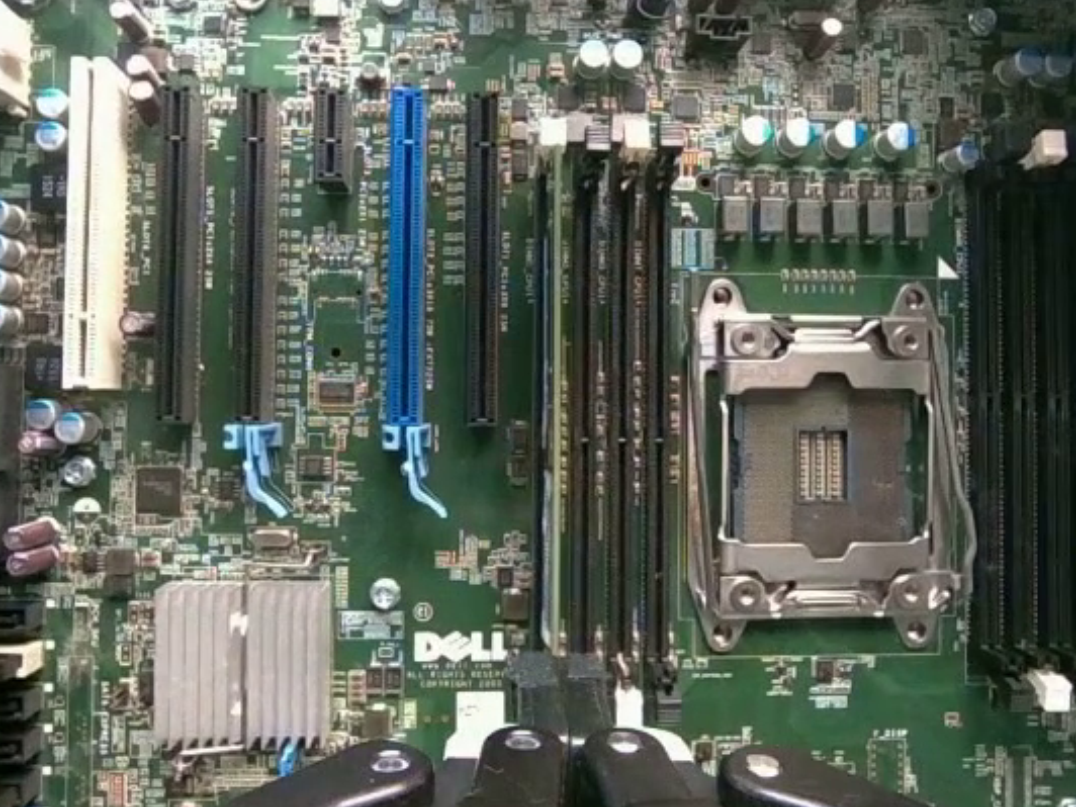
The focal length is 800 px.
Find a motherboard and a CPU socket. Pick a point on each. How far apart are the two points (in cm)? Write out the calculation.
Motherboard: pixel (482, 312), depth ≈ 21.8 cm
CPU socket: pixel (818, 447), depth ≈ 22.4 cm
Difference in the image plane ≈ 10.2 cm
Depth difference = 22.4 - 21.8 = 0.6 cm
Total distance = √(difference in the image plane² + depth difference²) = √(10.2² + 0.6²) = 10.2 cm
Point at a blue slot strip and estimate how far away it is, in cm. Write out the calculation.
Pixel: (405, 431)
Edges: (394, 88), (415, 500)
Size in pixels = √((415 - 394)² + (500 - 88)²) = 413 px
Actual size ≈ 11.0 cm
Depth = focal length · actual size / size in pixels = 800 · 11.0 / 413 = 21.3 cm
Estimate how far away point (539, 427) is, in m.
0.22
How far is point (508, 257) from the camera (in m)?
0.22
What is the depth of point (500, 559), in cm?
22.1
